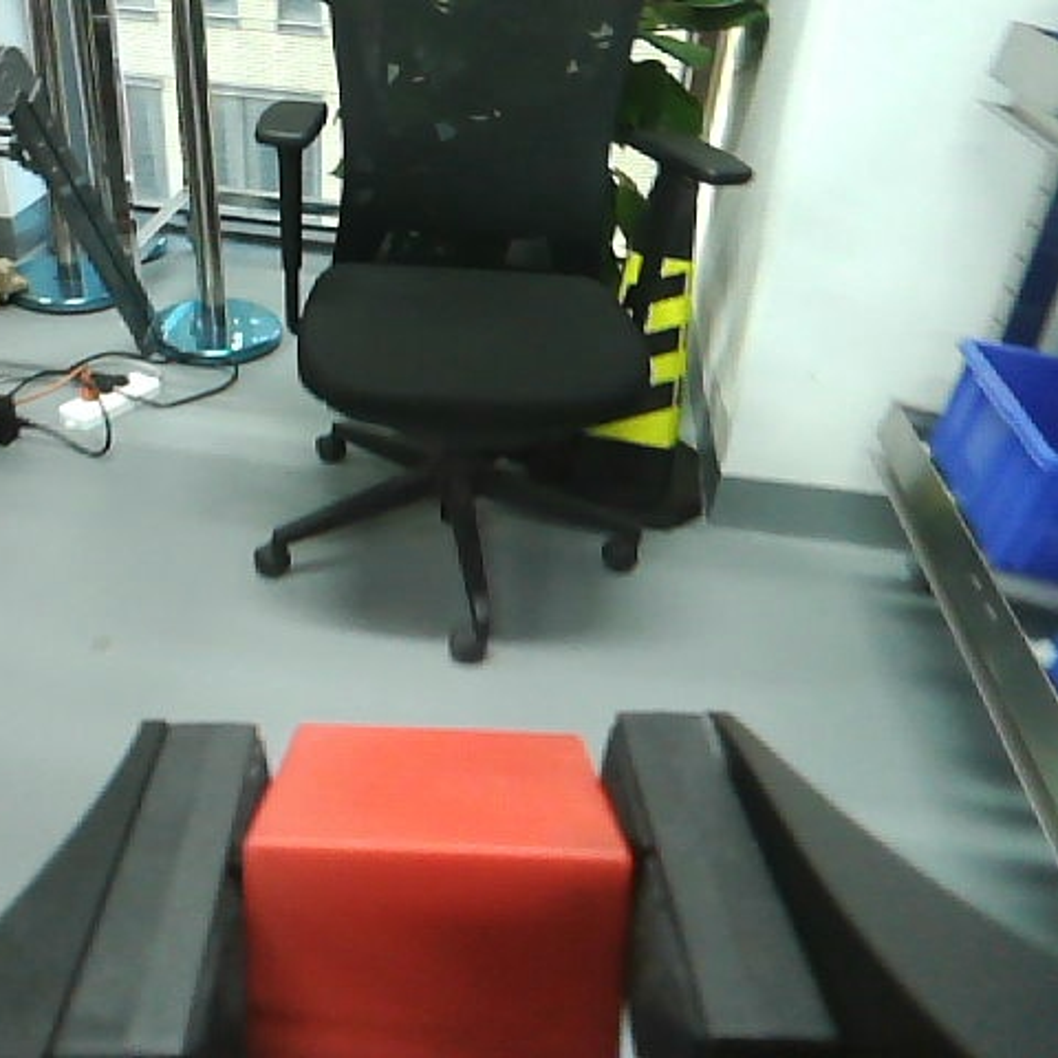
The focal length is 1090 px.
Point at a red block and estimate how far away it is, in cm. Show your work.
Pixel: (439, 871)
Opposite edges: (245, 891), (629, 891)
Size in the image = 629 - 245 = 384 px
Physical size ≈ 3.2 cm
Distance from the camera = focal length · physical size / size in the image = 1090 · 3.2 / 384 = 9.1 cm
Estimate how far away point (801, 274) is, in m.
1.73
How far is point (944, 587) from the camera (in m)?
1.37
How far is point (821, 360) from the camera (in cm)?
178.9
